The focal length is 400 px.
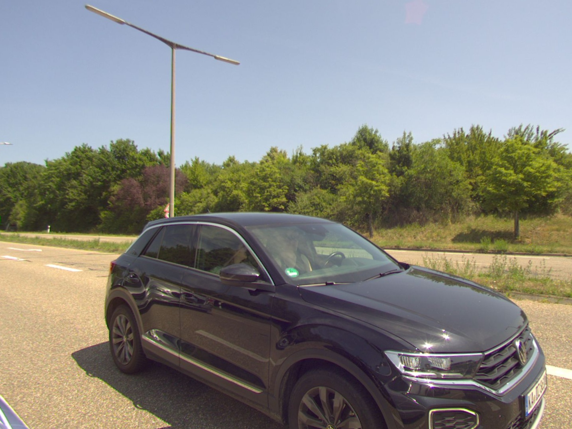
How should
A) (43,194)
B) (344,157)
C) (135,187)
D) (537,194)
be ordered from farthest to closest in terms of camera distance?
(43,194), (135,187), (344,157), (537,194)

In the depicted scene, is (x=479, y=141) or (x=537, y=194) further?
(x=479, y=141)

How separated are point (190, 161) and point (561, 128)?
3949cm

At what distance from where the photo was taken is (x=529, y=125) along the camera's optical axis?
116 feet

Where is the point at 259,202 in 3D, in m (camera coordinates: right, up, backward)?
(-2.17, 1.00, -33.31)

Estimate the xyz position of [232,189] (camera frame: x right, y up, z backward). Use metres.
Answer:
(-5.03, 2.29, -38.56)

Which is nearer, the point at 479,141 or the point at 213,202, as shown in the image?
the point at 479,141

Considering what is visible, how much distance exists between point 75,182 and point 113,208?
10.3 m

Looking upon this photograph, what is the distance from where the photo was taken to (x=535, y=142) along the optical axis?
34104mm

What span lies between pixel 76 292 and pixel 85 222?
6049 centimetres

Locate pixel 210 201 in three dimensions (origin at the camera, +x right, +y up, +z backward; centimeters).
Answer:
(-778, 133, -4219)

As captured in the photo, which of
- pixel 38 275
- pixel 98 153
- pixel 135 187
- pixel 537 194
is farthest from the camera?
pixel 98 153

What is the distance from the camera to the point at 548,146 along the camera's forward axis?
34481 millimetres

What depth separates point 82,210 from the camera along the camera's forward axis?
2373 inches

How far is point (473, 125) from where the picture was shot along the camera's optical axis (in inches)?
1243

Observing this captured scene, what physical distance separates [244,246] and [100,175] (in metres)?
59.3

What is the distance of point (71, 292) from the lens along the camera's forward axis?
343 inches

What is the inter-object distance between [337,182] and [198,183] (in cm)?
2135

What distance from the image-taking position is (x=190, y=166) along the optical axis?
163 feet

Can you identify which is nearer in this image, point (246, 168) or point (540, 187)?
point (540, 187)

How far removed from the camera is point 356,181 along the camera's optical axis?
32.0 metres

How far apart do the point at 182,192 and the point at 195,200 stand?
546 cm

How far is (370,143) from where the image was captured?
128ft
